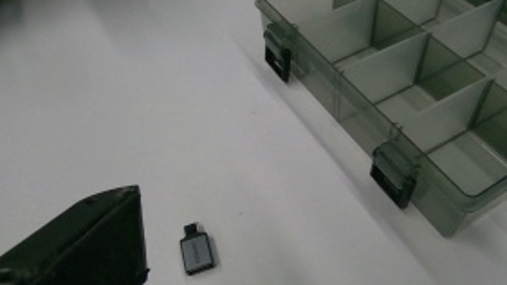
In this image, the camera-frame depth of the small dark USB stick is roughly twenty centimetres.
